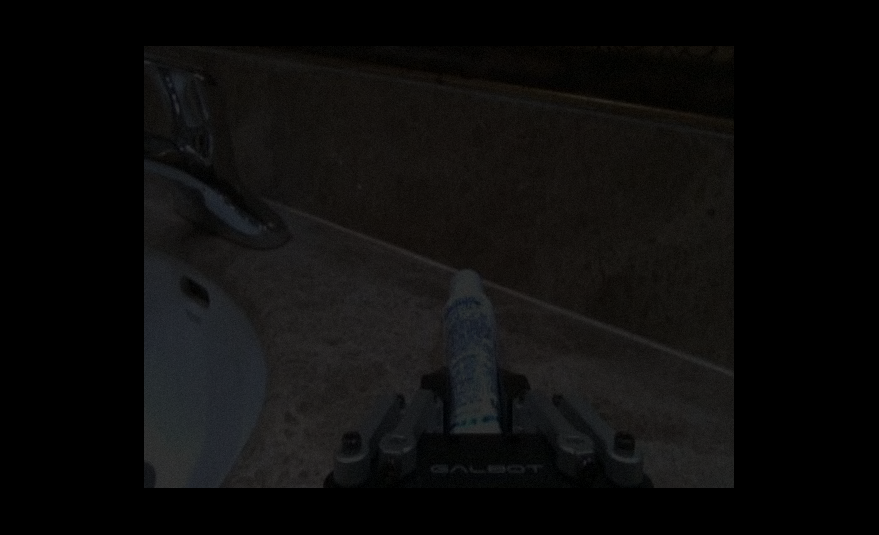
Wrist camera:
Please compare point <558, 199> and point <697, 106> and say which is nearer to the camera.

point <697, 106>

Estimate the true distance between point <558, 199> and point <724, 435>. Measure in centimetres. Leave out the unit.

16.0

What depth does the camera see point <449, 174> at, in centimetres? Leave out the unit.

35.7

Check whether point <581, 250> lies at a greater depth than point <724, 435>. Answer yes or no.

Yes

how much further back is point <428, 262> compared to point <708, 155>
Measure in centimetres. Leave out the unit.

12.4

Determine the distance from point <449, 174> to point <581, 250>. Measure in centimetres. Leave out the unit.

12.3

